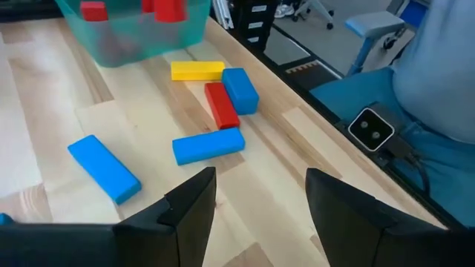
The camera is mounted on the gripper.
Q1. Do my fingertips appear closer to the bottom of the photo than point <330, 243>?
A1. no

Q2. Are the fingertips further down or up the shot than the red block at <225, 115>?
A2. down

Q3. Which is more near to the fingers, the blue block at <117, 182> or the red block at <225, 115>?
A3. the blue block

